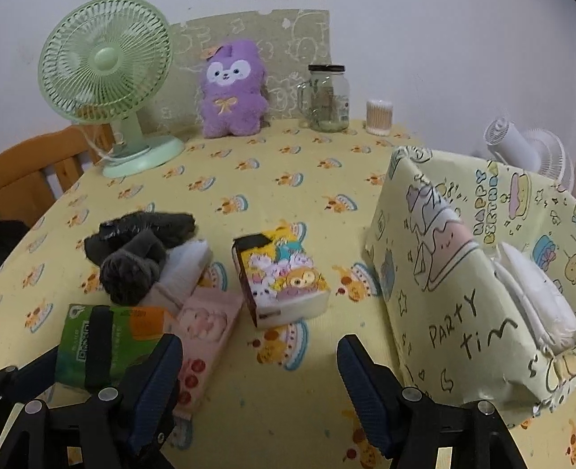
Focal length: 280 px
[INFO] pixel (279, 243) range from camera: 20.4 centimetres
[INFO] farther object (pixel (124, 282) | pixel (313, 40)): pixel (313, 40)
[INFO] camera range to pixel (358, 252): 23.4 centimetres
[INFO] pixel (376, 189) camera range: 32.6 centimetres
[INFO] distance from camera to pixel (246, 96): 48.8 centimetres
